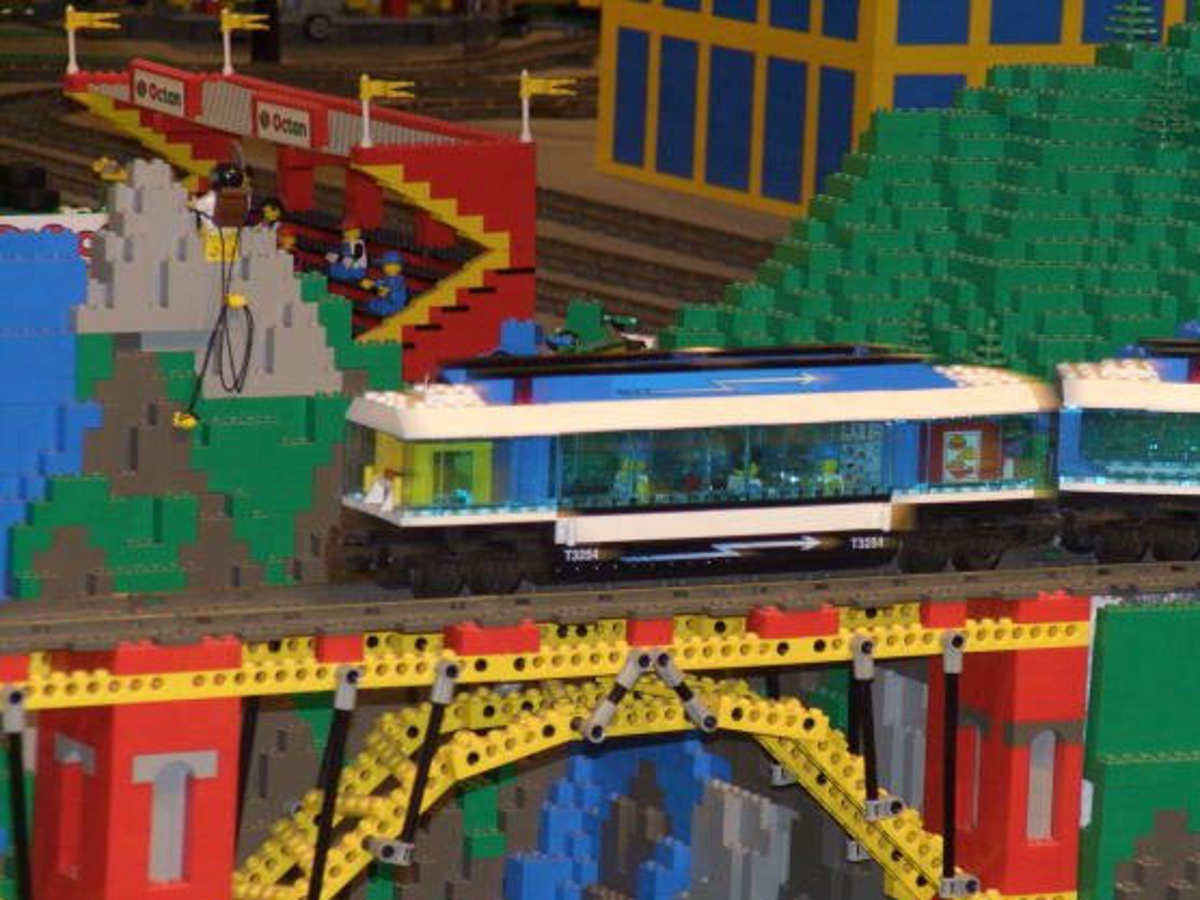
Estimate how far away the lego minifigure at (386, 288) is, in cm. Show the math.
Endpoints: (395, 251), (380, 318)
Actual size ≈ 3.8 cm
Size in the image = √((395 - 380)² + (318 - 251)²) = 69 px
Focal length ≈ 6410 px
Distance = focal length × actual size / size in the image = 6410 × 3.8 / 69 = 353.0 cm
